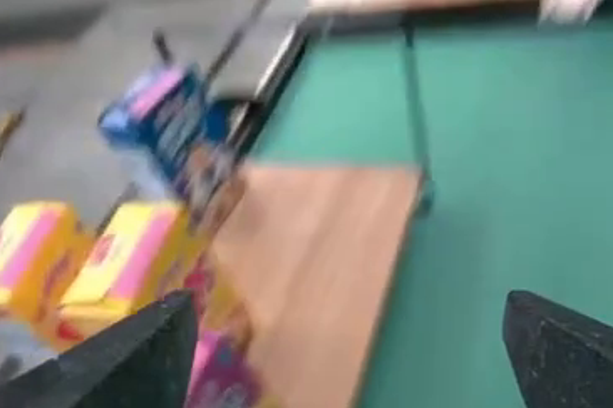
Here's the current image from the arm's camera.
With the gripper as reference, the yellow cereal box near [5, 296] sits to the left.
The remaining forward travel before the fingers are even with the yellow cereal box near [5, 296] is 15.2 centimetres.
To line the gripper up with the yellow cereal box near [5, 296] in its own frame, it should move 16.4 centimetres to the left and 7.8 centimetres down.
